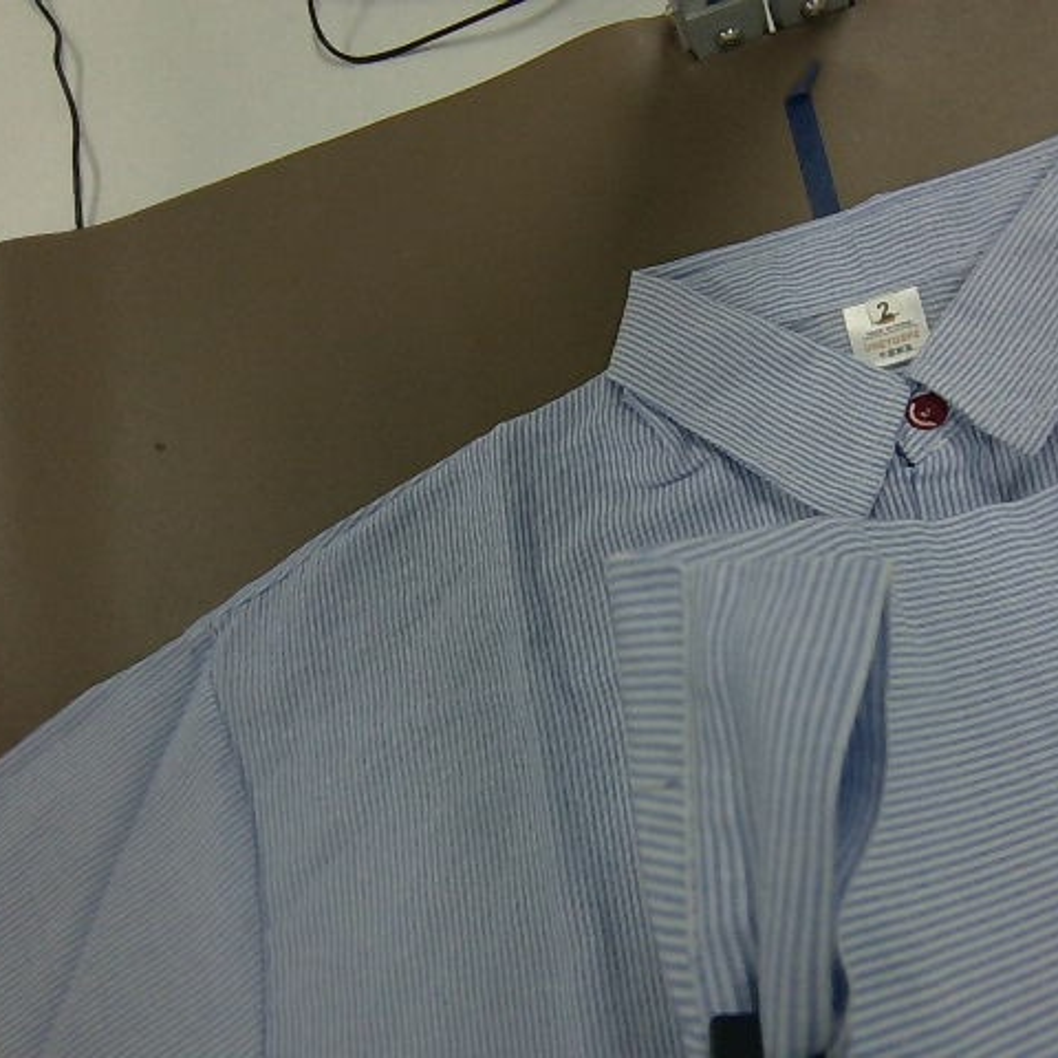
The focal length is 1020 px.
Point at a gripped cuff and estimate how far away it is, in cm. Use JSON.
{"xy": [763, 660], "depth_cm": 18.0}
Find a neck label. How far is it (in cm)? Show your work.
Pixel: (887, 325)
Opposite edges: (848, 342), (926, 319)
Apparent span = √((926 - 848)² + (342 - 319)²) = 81 px
Physical span ≈ 2.7 cm
Distance from the camera = focal length × physical span / apparent span = 1020 × 2.7 / 81 = 34.0 cm
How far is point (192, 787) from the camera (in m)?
0.362
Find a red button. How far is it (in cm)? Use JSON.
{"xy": [929, 413], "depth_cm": 32.8}
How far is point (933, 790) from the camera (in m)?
0.298
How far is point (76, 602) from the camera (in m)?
0.400
